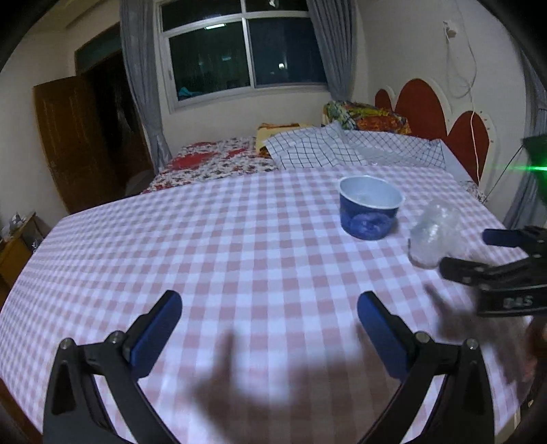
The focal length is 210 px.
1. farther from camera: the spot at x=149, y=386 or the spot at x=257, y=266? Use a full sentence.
Depth comparison of the spot at x=149, y=386 and the spot at x=257, y=266: the farther is the spot at x=257, y=266.
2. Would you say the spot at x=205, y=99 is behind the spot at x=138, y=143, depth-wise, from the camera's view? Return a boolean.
false
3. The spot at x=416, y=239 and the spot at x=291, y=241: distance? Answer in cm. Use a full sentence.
The direct distance between the spot at x=416, y=239 and the spot at x=291, y=241 works out to 14.0 centimeters.
